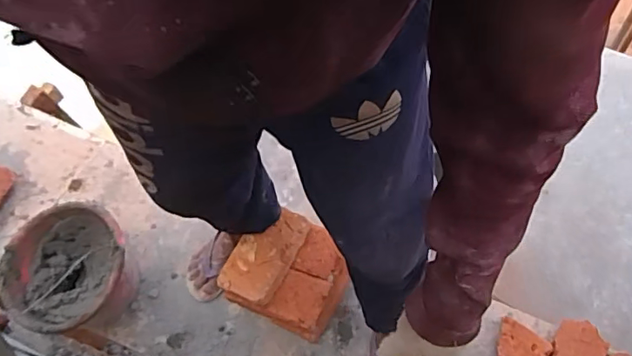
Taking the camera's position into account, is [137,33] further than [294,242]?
No

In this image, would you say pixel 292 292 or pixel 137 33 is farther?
pixel 292 292

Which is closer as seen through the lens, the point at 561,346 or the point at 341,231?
the point at 341,231

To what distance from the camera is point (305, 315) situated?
3.298ft

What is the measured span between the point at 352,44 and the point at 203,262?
0.885 metres

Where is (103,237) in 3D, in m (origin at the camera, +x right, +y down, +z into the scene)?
(-0.417, 0.123, 1.126)

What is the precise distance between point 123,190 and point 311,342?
0.596 metres

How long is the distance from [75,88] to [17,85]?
0.145 m

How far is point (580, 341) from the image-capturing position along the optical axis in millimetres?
944

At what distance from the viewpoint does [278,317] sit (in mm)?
1027

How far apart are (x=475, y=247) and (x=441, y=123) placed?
0.101m

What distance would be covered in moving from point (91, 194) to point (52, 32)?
1108 mm

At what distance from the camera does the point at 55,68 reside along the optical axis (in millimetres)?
1559

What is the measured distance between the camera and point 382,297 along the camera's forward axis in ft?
2.942

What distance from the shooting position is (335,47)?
0.373 m

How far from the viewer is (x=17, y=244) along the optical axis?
1115 millimetres

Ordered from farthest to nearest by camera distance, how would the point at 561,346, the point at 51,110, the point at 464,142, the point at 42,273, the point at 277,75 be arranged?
the point at 51,110
the point at 42,273
the point at 561,346
the point at 277,75
the point at 464,142

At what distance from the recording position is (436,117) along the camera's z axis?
35.8 centimetres

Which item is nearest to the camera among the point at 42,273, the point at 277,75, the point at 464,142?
the point at 464,142

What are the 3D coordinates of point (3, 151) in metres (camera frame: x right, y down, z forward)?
(-0.733, -0.061, 1.394)

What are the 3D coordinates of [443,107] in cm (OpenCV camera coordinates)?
(9.0, -4.9, 34.5)

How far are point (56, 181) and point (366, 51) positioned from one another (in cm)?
115.8

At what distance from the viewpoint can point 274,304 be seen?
1.040 m
